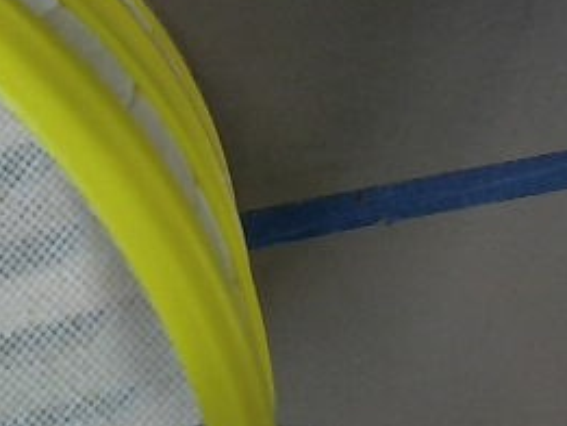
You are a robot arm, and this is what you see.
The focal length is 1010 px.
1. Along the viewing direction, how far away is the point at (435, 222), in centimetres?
26.2 centimetres
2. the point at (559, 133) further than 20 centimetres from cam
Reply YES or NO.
YES
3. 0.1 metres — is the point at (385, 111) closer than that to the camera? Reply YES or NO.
NO
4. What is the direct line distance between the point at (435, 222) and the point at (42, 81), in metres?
0.163 metres
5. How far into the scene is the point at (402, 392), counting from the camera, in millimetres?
276 millimetres
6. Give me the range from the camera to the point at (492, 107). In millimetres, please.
255 millimetres
